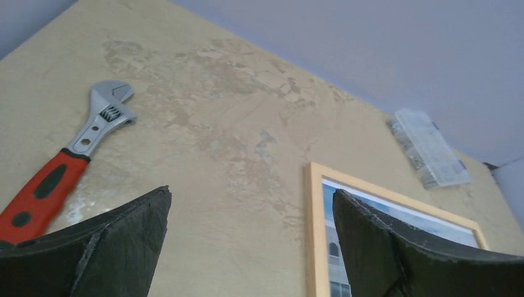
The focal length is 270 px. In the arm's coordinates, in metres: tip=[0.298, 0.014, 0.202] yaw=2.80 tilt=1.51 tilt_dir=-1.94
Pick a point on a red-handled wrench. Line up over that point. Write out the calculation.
Red-handled wrench: at (33, 208)
Spot straight below the gripper: (180, 270)
Error right in the picture ≈ -0.142 m
Error up in the picture ≈ 0.032 m
Picture right, in the arm's axes = (cos(yaw), sin(yaw)) = (cos(2.80), sin(2.80)) = (-0.942, 0.335)
Picture up, in the arm's axes = (-sin(yaw), cos(yaw)) = (-0.335, -0.942)
Move = error right * picture right + error up * picture up = -0.142 * (-0.942, 0.335) + 0.032 * (-0.335, -0.942) = (0.123, -0.078) m
Goal = tip + move = (0.298, 0.014) + (0.123, -0.078) = (0.421, -0.064) m
Distance to move = sqrt(0.123^2 + (-0.078)^2) = 0.146 m
Already lined up (within 0.02 m)? 0.146 >= 0.02, so no
